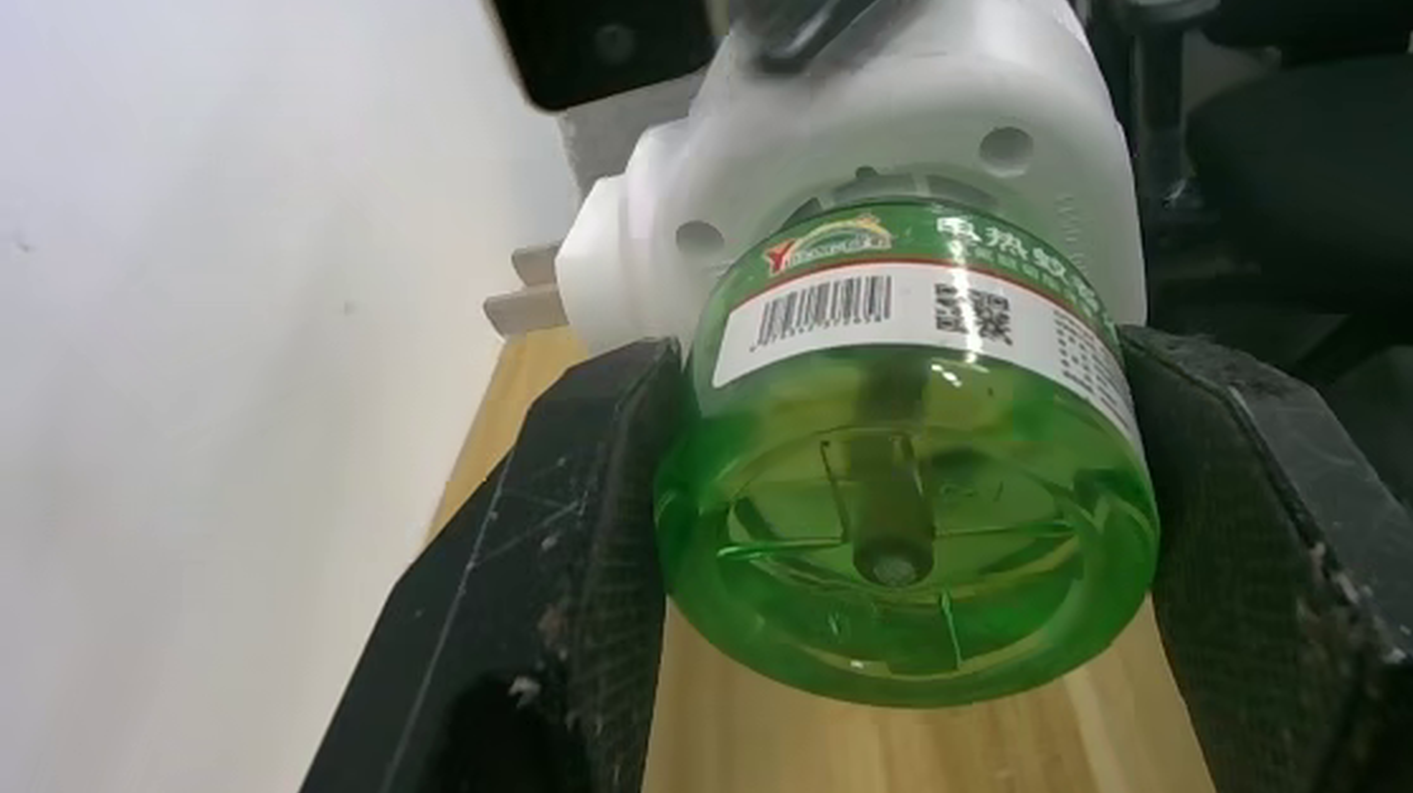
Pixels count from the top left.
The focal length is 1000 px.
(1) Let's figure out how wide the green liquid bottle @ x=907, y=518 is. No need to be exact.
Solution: Approximately 4 centimeters
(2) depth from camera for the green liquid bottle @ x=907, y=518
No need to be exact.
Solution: Approximately 8 centimeters
